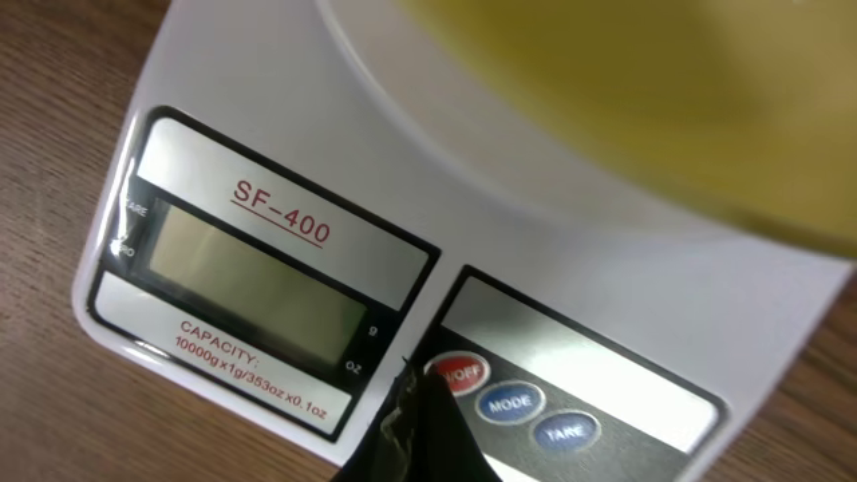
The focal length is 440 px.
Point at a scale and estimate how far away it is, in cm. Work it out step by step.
Position in the image: (304, 252)
Edges: (124, 122), (737, 433)
Size in the image = √((737 − 124)² + (433 − 122)²) = 687 px
True size ≈ 15.1 cm
Distance from the camera = focal length × true size ÷ size in the image = 440 × 15.1 ÷ 687 = 9.7 cm
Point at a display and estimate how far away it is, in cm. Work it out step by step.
Position in the image: (296, 313)
Edges: (154, 240), (348, 342)
Size in the image = √((348 − 154)² + (342 − 240)²) = 219 px
True size ≈ 4.9 cm
Distance from the camera = focal length × true size ÷ size in the image = 440 × 4.9 ÷ 219 = 9.8 cm
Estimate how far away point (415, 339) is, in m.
0.098
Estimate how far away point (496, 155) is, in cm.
7.6
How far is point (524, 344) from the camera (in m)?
0.096
